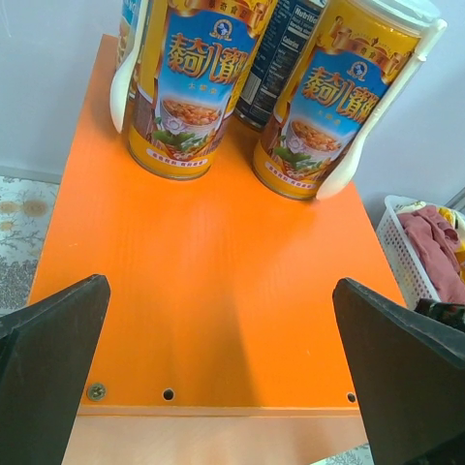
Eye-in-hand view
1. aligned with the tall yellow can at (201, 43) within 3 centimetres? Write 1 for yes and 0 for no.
0
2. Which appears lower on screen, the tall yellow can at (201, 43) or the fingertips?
In the camera image, the fingertips appear lower than the tall yellow can at (201, 43).
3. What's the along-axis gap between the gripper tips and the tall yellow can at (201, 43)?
Roughly 11.9 centimetres ahead of the tips.
